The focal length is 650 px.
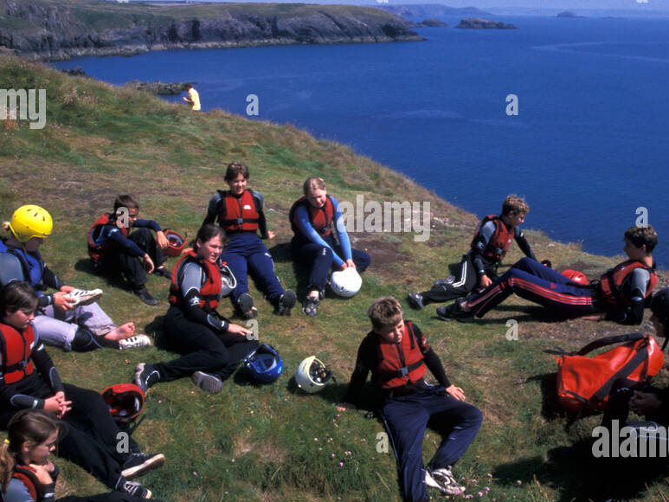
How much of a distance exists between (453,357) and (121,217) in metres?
5.47

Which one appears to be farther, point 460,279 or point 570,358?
point 460,279

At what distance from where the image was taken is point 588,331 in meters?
9.68

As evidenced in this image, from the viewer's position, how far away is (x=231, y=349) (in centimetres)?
834

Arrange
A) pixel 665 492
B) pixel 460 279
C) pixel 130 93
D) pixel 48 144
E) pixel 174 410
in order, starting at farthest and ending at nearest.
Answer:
pixel 130 93, pixel 48 144, pixel 460 279, pixel 174 410, pixel 665 492

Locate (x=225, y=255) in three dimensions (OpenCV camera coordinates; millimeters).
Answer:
(-1706, 78, 10443)

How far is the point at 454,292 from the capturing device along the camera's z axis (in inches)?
431

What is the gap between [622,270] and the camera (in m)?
9.50

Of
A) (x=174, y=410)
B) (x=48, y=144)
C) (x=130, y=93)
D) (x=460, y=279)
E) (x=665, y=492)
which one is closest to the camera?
(x=665, y=492)

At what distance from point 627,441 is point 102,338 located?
6.49 metres

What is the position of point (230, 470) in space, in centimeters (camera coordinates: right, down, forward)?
(-111, 238, 712)

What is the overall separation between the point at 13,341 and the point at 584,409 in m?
6.27

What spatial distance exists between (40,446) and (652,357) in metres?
6.43

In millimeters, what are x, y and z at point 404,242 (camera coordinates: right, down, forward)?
(1542, -177, 14052)

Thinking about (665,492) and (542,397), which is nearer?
(665,492)

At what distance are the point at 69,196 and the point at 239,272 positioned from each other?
229 inches

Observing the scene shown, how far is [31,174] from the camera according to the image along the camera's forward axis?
15.1 m

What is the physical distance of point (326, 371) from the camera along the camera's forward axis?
805 centimetres

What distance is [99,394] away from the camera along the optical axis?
23.6ft

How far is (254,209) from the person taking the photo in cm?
1076

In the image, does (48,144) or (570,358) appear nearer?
(570,358)

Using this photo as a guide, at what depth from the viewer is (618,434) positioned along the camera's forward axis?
6.62m

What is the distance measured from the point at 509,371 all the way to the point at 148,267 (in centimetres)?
587
